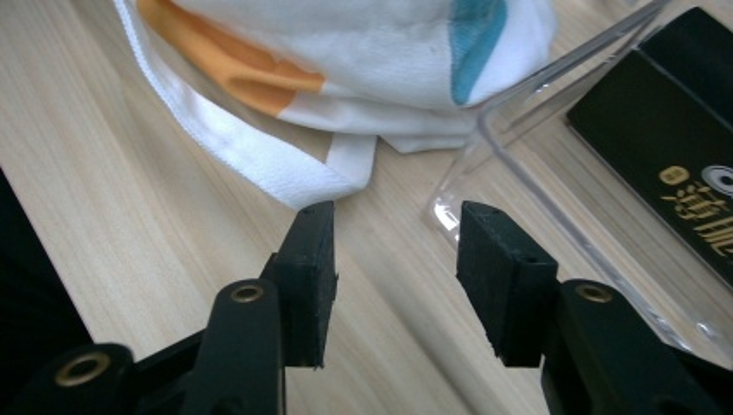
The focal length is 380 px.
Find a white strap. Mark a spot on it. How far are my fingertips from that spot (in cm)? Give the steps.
Where the fingertips would meet: at (395, 229), depth ≈ 11.2 cm
White strap: at (303, 182), depth ≈ 15.4 cm
Ahead = object depth - fingertip depth = 15.4 - 11.2 = 4.2 cm
Right of the fingertips ≈ -3.4 cm
Down from the fingertips ≈ -1.7 cm
Straight-line distance = √(ahead² + right² + down²) = √(4.2² + (-3.4)² + (-1.7)²) = 5.7 cm
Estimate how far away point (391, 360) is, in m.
0.161
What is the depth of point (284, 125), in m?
0.196
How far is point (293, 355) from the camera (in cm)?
7.6
